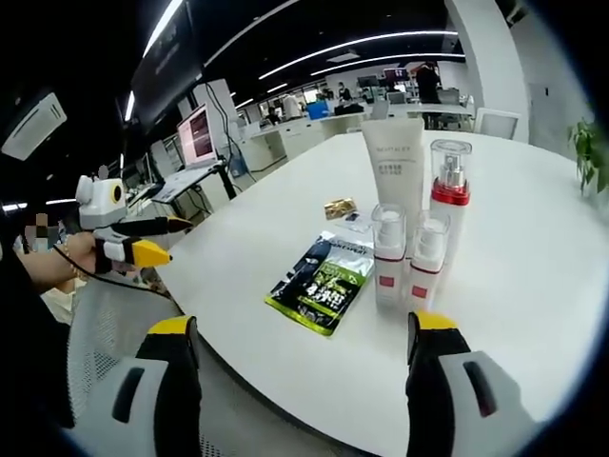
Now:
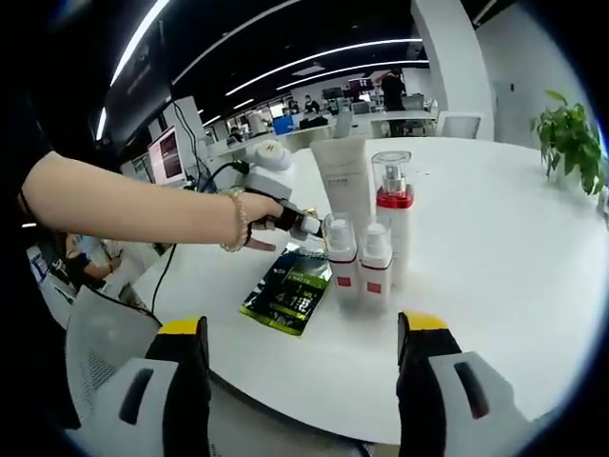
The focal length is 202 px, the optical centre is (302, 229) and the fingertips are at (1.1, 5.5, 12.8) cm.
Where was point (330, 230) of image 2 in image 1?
[379, 223]
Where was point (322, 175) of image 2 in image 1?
[372, 159]
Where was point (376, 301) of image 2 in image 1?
[418, 306]
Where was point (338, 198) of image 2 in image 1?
[388, 187]
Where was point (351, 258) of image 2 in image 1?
[400, 256]
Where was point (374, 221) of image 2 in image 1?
[427, 217]
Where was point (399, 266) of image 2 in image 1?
[445, 269]
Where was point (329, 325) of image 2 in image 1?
[364, 327]
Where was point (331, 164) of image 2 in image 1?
[384, 147]
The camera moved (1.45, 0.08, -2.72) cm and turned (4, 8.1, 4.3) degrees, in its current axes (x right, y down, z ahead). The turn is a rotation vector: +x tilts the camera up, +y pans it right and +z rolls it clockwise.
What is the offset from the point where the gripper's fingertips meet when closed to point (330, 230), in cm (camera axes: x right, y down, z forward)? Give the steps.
Same point in image 1: (379, 223)
Lens distortion: too large to triangulate
Depth ≈ 18.9 cm
Right of the camera = (x - centre x) · depth / focal length = (330 - 302) · 18.9 / 202 = 2.6 cm
Down from the camera = (y - centre y) · depth / focal length = (230 - 229) · 18.9 / 202 = 0.1 cm
Offset = (right, down, depth) - fingertips = (2.6, 0.1, 18.9) - (1.1, 5.5, 12.8) = (1.5, -5.4, 6.1) cm
If I closed now, would that point be between the fingertips? no
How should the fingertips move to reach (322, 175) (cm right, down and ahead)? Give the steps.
Same point in image 1: (372, 159)
Lens distortion: too large to triangulate
Depth ≈ 21.7 cm
Right of the camera = (x - centre x) · depth / focal length = (322 - 302) · 21.7 / 202 = 2.1 cm
Down from the camera = (y - centre y) · depth / focal length = (175 - 229) · 21.7 / 202 = -5.8 cm
Offset = (right, down, depth) - fingertips = (2.1, -5.8, 21.7) - (1.1, 5.5, 12.8) = (1.0, -11.3, 8.9) cm
If I closed now, would that point be between the fingertips? no
